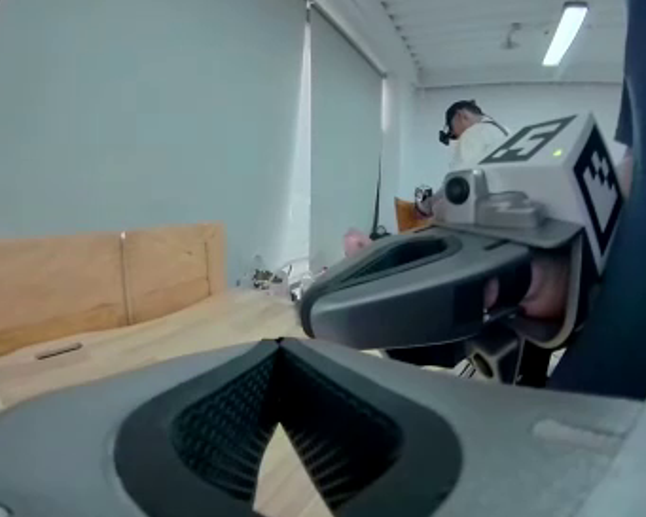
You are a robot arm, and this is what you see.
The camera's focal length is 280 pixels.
- sensor-to-point at (461, 249) distance (centimetres): 14.3
- depth diff the point at (247, 199) - the point at (362, 406) (centimetres): 145.3
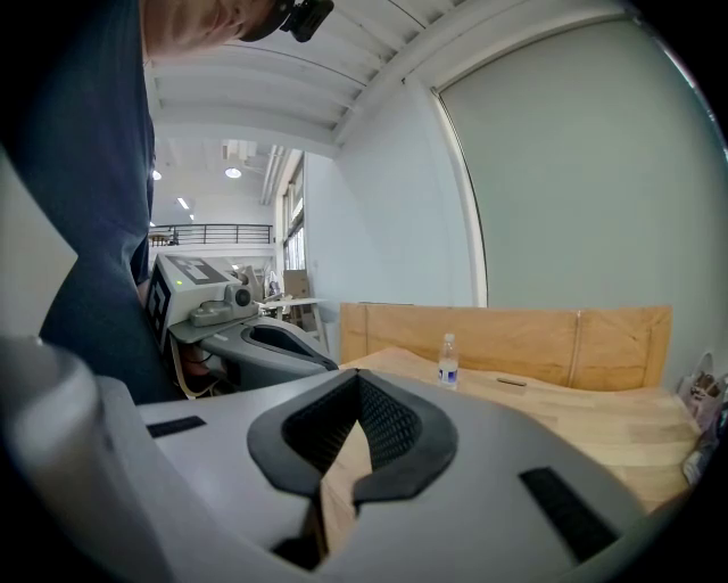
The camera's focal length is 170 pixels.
- sensor-to-point at (382, 277) distance (centimetres): 128.0
- depth diff the point at (410, 361) - the point at (214, 293) (centimetres): 71.8
